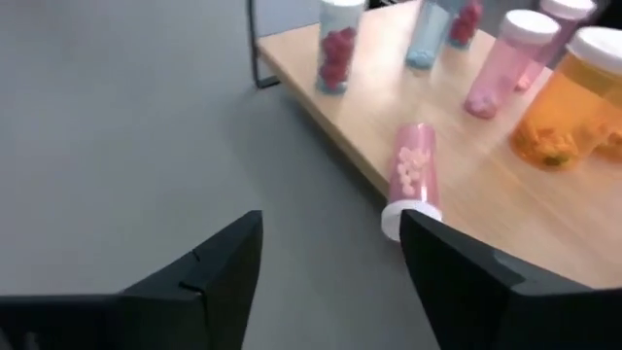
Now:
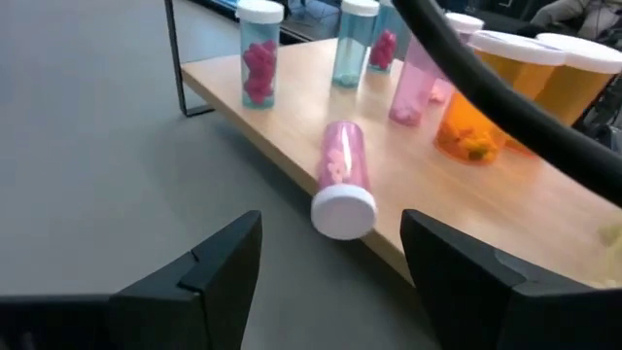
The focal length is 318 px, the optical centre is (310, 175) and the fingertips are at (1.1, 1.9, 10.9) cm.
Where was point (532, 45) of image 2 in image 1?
out of view
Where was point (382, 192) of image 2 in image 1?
[448, 197]
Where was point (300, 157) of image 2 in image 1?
[372, 153]
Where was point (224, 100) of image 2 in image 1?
[299, 82]
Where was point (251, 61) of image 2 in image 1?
[328, 49]
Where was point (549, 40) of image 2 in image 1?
out of view
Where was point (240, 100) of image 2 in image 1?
[314, 83]
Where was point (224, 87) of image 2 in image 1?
[299, 67]
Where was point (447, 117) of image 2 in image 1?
[528, 115]
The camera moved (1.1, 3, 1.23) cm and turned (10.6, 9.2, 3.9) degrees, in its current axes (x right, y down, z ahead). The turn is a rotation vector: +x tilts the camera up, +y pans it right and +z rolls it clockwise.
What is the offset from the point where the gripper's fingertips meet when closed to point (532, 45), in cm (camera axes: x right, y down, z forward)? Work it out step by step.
Same point in image 1: out of view, so can't triangulate
Depth by eye ≈ 14.9 cm
Right of the camera = (x - centre x) * depth / focal length = (532 - 310) * 14.9 / 318 = 10.4 cm
Down from the camera = (y - centre y) * depth / focal length = (45 - 175) * 14.9 / 318 = -6.1 cm
From the fingertips = (right, down, depth) - fingertips = (10.4, -6.1, 14.9) - (1.1, 1.9, 10.9) = (9.3, -8.0, 4.0) cm
Would closing now pinch that exact spot? no
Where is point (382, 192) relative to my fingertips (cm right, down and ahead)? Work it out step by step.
Same point in image 1: (448, 197)
Lens distortion: small
With the camera's turn undone = (448, 197) rotated by (-10.6, -9.2, -3.9) degrees = (397, 247)
Parallax in y = 247 - 192 = 55 px
Pixels from centre = 247 - 175 = 72 px
Depth = (focal length * move down - pixels from centre * move ahead) / parallax = (318 * 3 - 72 * 1.23) / 55 = (954 - 88.56) / 55 = 865.44 / 55 = 15.7 cm
Right of the camera = (x - centre x) * depth / focal length = (382 - 310) * 15.7 / 318 = 3.6 cm
Down from the camera = (y - centre y) * depth / focal length = (192 - 175) * 15.7 / 318 = 0.8 cm
From the fingertips = (right, down, depth) - fingertips = (3.6, 0.8, 15.7) - (1.1, 1.9, 10.9) = (2.5, -1.1, 4.8) cm
Would closing now pinch that exact spot? no
